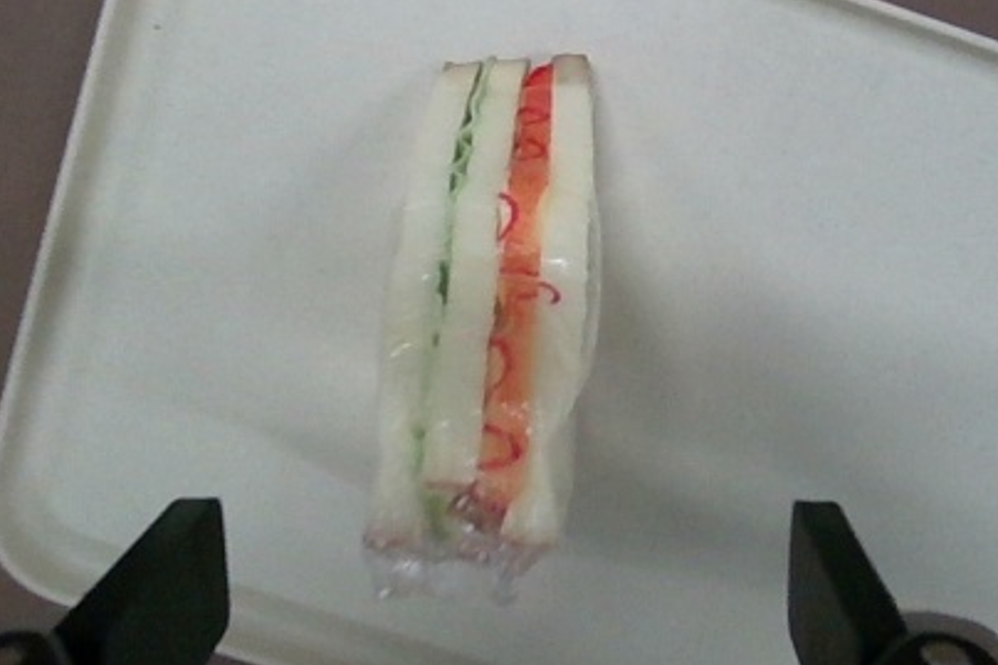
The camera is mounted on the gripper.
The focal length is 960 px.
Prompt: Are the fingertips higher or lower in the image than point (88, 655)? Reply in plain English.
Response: The fingertips are higher in the image.

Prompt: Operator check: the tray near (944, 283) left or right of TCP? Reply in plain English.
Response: The lateral correction needed for the tray near (944, 283) is to the right.

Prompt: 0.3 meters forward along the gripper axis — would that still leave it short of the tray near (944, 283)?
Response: No.

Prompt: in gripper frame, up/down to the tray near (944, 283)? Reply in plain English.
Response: In the end effector's frame, the tray near (944, 283)'s up/down displacement from the approach line is 0.004 meters up.

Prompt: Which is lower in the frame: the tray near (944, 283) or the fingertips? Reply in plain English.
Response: In the frame, the fingertips appear lower than the tray near (944, 283).

